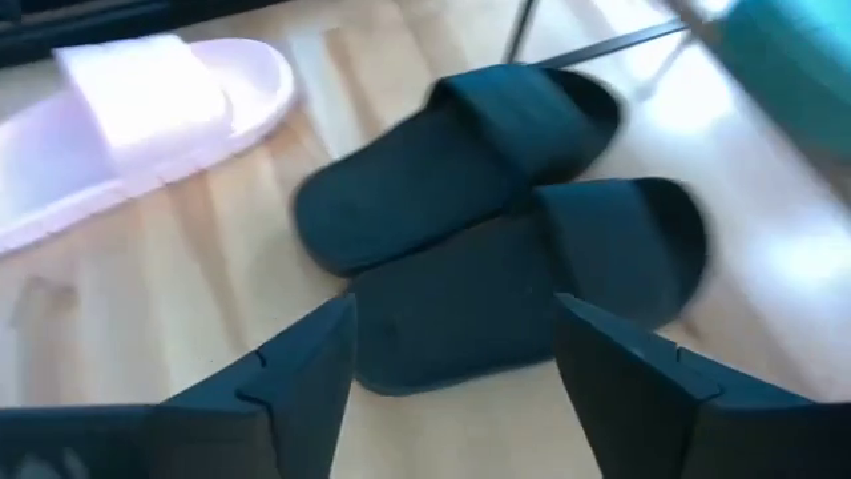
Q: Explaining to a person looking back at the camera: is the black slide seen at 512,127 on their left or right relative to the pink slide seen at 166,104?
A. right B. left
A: B
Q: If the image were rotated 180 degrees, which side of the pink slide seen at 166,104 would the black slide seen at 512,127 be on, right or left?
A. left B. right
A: A
